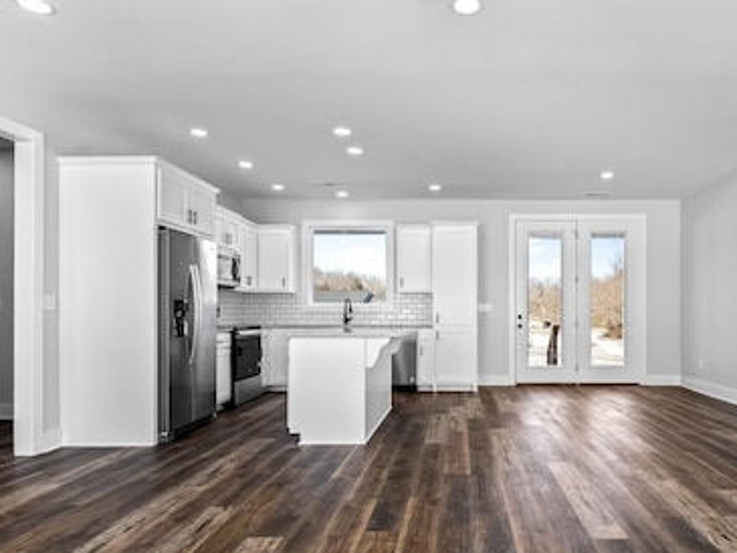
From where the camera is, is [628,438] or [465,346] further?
[465,346]

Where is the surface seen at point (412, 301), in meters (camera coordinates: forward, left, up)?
(7.79, -0.68, -0.38)

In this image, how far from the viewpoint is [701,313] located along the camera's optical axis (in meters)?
6.56

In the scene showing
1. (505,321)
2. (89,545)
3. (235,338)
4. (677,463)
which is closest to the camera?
(89,545)

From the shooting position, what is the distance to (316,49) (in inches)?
142

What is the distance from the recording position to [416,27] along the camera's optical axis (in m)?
3.23

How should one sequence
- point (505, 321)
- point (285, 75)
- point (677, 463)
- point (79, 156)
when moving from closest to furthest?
1. point (677, 463)
2. point (285, 75)
3. point (79, 156)
4. point (505, 321)

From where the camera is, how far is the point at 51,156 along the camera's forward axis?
188 inches

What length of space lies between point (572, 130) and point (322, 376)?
305 cm

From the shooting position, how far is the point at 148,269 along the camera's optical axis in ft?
15.5

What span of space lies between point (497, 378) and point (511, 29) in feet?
17.8

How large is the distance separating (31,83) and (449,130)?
3.11 m

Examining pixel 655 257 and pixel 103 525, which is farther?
pixel 655 257

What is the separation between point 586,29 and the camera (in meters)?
3.05

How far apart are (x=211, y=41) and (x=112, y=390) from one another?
2.75m

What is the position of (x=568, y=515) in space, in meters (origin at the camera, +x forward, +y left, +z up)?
(2.51, -1.00, -1.20)

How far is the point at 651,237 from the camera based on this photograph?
292 inches

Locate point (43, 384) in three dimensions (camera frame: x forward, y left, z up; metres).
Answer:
(4.52, 2.34, -0.83)

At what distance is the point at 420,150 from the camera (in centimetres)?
558

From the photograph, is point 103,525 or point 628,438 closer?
point 103,525

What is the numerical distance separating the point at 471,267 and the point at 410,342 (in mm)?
1327

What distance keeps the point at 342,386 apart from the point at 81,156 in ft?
9.13

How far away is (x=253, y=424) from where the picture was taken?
5283 millimetres
